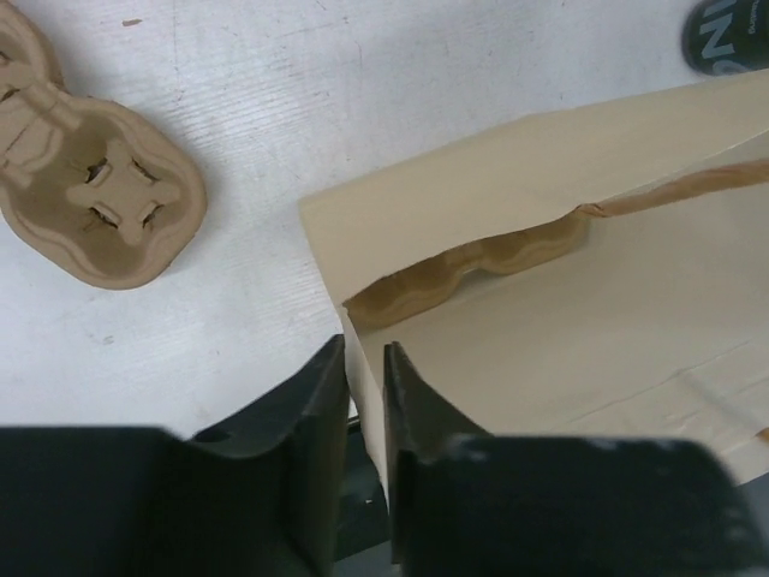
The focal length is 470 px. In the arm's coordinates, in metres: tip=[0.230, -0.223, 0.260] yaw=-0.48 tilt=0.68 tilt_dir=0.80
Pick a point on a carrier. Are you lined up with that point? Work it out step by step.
Carrier: at (102, 204)
Spot straight below the gripper: (311, 243)
Offset right in the image ≈ -0.146 m
Offset up in the image ≈ 0.034 m
Image right, in the arm's axes = (cos(yaw), sin(yaw)) = (cos(-0.48), sin(-0.48)) = (0.887, -0.462)
Image up, in the arm's axes = (-sin(yaw), cos(yaw)) = (0.462, 0.887)
Move = offset right × image right + offset up × image up = -0.146 × (0.887, -0.462) + 0.034 × (0.462, 0.887) = (-0.114, 0.098) m
Target = tip + move = (0.230, -0.223) + (-0.114, 0.098) = (0.116, -0.125) m
Distance to move = √((-0.114)² + 0.098²) = 0.150 m
Lined up (within 0.02 m)? 0.150 ≥ 0.02, so no
